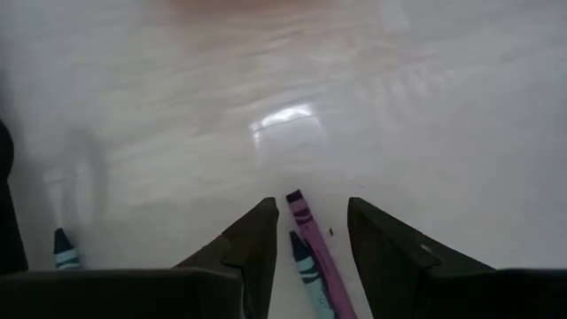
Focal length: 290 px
Prompt: Quick one: down or up in the image to get the gripper clear of the teal crayon located at (310, 274)?
Response: Up.

Prompt: Camera directions only: what left/right, up/down and forward/back move takes the purple crayon located at (306, 221) to the teal crayon located at (310, 274)? A rough figure will do.
Response: 0 inches right, then 1 inch down, then 0 inches back.

